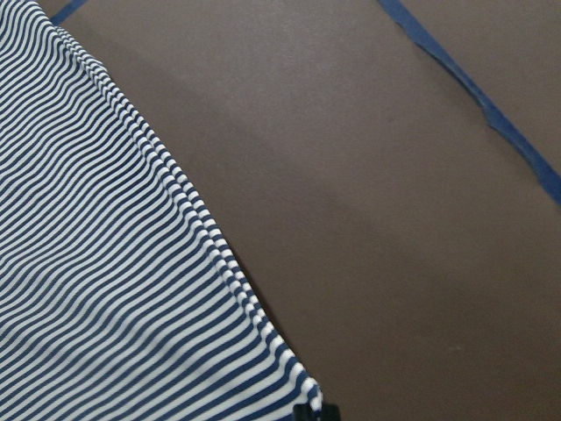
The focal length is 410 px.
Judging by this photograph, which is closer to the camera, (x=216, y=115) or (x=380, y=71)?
(x=380, y=71)

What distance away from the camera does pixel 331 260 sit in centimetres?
22.7

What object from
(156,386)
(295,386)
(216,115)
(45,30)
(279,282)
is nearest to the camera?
(295,386)

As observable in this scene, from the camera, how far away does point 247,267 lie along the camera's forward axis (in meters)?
0.238

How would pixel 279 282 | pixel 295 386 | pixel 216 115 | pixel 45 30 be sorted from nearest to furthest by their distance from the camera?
pixel 295 386 → pixel 279 282 → pixel 216 115 → pixel 45 30

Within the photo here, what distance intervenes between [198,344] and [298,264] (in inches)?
2.71

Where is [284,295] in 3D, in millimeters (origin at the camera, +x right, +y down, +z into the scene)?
(2, 49, 230)

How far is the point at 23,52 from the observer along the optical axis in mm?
292

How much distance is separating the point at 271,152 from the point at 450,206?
10.6 centimetres

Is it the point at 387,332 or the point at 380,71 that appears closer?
the point at 387,332

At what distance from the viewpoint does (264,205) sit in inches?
9.54

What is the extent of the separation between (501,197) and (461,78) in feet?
0.232

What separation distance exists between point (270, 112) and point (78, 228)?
140 millimetres

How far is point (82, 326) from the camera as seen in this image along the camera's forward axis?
229 mm

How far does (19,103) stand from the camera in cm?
28.6

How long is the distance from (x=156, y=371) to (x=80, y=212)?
113mm

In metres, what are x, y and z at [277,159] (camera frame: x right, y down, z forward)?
(-0.003, -0.030, 0.245)

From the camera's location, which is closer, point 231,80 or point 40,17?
point 231,80

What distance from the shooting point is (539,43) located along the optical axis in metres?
0.221

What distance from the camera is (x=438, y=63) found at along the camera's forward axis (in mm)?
232

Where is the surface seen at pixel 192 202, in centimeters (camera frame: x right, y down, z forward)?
(-4.9, -0.4, 22.3)

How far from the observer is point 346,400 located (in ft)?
0.699

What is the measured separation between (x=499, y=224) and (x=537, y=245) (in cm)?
2.0
